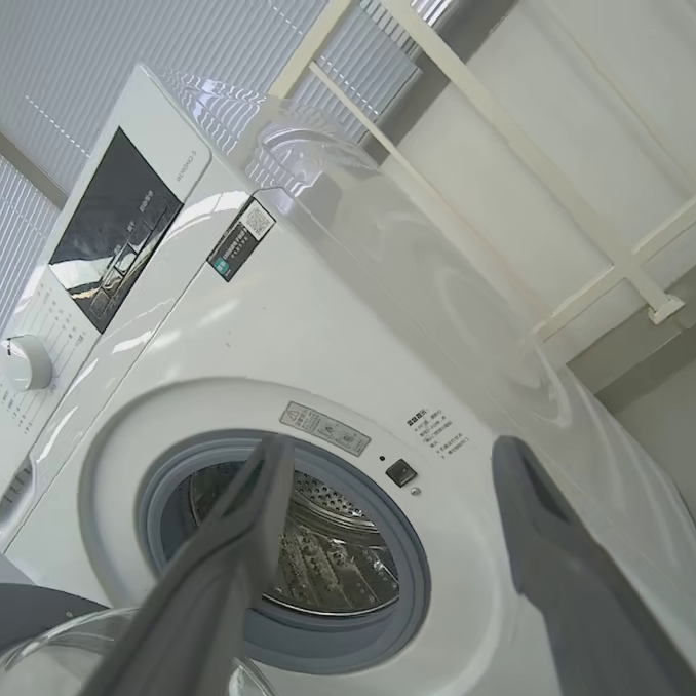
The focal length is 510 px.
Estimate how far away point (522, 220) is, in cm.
109.3
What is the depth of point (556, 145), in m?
1.037
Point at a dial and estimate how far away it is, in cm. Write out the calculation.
Location: (22, 360)
Endpoints: (23, 334), (32, 389)
Size in the image = √((32 - 23)² + (389 - 334)²) = 56 px
Actual size ≈ 5.1 cm
Distance = focal length · actual size / size in the image = 510 · 5.1 / 56 = 46.4 cm
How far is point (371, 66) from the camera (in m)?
1.004
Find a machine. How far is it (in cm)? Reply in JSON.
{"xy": [336, 338], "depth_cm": 37.7}
